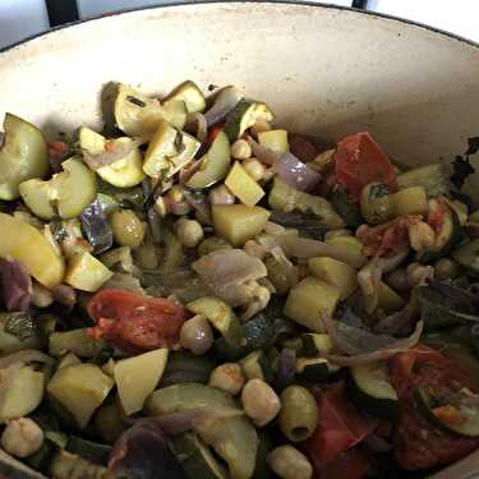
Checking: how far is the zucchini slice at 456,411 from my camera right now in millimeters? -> 362 mm
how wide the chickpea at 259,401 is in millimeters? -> 12 mm
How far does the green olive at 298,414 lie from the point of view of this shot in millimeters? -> 367 mm
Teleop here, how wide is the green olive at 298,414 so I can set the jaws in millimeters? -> 14 mm
